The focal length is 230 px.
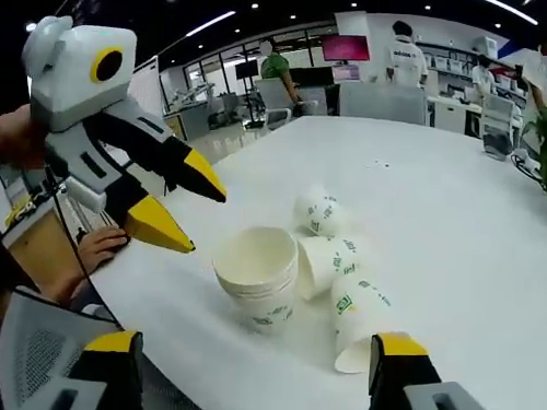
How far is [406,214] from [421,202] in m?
0.06

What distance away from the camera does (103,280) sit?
0.32m

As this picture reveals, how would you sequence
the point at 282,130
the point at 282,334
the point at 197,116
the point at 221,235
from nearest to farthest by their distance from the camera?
the point at 282,334
the point at 221,235
the point at 282,130
the point at 197,116

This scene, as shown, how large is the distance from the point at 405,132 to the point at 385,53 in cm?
194.5

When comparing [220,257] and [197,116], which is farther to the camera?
[197,116]

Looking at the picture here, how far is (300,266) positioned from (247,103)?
14.370 feet

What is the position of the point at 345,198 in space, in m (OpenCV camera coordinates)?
(0.140, -0.014, 0.435)

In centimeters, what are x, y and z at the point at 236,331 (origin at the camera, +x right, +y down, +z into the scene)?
(-4.0, 14.4, 23.0)

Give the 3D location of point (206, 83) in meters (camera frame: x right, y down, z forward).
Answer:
(-1.396, -2.668, 4.345)

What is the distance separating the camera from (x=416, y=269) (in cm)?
26.1

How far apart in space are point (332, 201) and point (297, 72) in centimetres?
408.9

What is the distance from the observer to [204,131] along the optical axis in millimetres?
4428

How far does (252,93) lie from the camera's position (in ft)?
13.69

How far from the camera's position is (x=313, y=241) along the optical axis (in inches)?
9.69

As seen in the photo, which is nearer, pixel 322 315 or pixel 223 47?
pixel 322 315

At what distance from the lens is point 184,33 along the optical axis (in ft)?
11.18

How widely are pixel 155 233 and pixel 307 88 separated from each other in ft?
12.84

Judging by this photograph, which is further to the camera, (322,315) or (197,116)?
(197,116)

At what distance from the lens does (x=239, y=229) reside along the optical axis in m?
0.40

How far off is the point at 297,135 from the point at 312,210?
626 millimetres

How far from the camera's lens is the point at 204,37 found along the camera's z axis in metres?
4.06

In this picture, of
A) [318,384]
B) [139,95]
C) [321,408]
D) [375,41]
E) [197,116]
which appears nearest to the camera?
[321,408]

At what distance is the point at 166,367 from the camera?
0.19 metres
